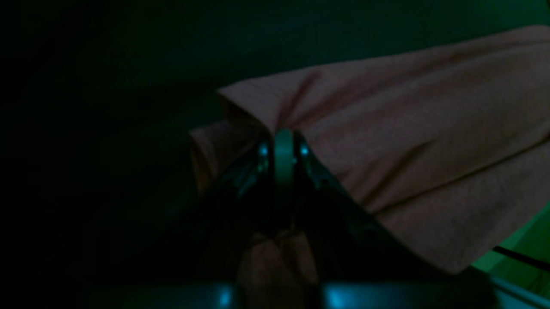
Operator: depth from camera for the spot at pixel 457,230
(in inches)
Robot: Looks like 8.3 in.
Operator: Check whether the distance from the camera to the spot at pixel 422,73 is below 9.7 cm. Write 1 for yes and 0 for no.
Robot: 0
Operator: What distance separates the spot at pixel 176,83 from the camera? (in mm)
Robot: It's roughly 154 mm from the lens.
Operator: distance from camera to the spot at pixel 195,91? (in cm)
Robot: The camera is 15.7 cm from the spot at pixel 195,91.
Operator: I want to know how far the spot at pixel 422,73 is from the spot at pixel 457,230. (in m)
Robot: Around 0.145 m, point to point.
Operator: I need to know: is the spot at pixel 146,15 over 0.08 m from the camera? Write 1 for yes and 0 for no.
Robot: 1
